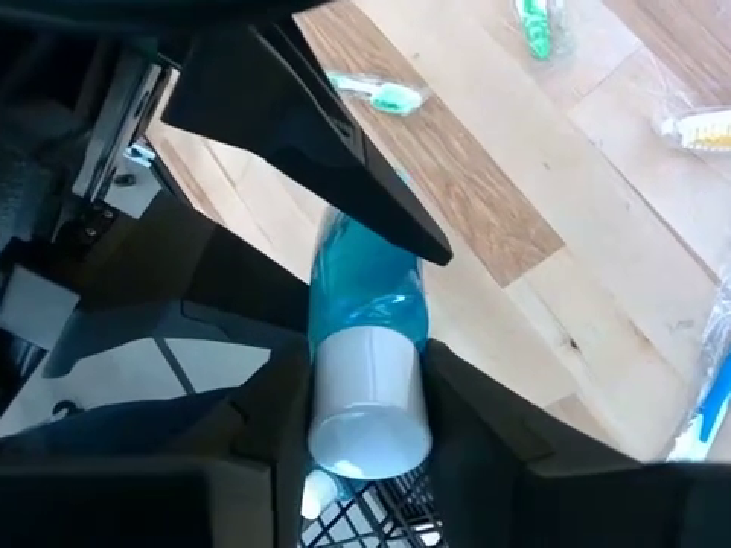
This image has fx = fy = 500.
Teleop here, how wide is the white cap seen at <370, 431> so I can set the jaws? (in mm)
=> About 20mm
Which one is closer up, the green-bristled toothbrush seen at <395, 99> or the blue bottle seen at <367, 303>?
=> The blue bottle
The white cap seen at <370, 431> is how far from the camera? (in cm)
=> About 9cm
